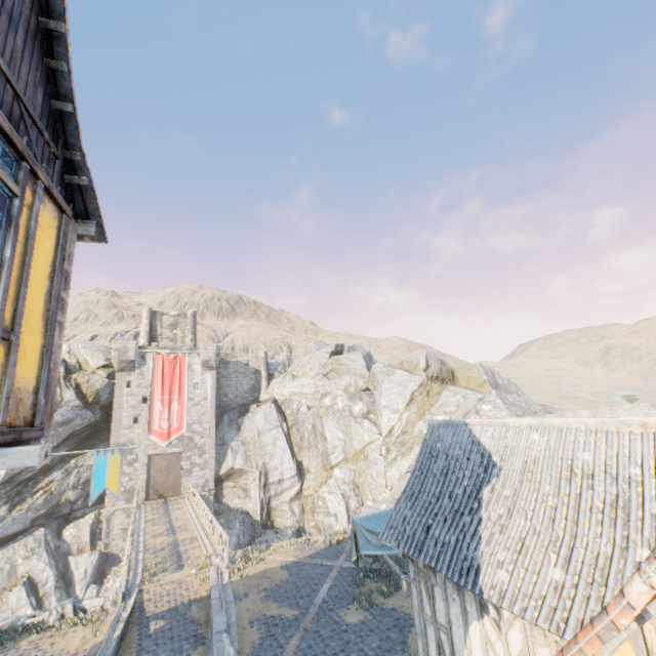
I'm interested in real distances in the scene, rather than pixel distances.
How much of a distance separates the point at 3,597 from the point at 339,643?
27.7 meters

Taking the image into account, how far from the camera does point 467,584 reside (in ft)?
21.6

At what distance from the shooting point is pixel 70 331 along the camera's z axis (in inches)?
2908

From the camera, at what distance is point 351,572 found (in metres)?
14.5

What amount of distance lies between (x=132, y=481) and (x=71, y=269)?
106 ft

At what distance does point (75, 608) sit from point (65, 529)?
779 inches

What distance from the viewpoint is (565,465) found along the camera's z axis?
6867mm

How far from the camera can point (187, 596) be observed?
13906 millimetres

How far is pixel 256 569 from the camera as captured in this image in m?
15.4

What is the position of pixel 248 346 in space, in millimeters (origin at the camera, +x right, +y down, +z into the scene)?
(-17876, 4267, 73812)

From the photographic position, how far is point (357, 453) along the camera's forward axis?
102 ft

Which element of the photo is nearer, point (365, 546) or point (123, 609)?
point (365, 546)

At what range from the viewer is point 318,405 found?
37000 millimetres

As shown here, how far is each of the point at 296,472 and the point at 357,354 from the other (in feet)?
55.2

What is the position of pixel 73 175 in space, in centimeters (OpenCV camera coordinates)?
(-369, -220, 475)

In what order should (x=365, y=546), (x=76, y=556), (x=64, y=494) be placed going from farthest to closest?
(x=64, y=494)
(x=76, y=556)
(x=365, y=546)

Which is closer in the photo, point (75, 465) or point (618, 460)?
point (618, 460)

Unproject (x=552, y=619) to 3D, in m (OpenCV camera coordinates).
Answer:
(3.63, 4.71, 5.30)

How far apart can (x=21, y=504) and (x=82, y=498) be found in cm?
405

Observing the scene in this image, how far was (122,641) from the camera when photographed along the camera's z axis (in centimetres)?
1168

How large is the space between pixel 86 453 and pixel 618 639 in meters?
37.6

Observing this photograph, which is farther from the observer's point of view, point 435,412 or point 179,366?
point 179,366

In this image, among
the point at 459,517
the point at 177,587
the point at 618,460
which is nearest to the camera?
the point at 618,460
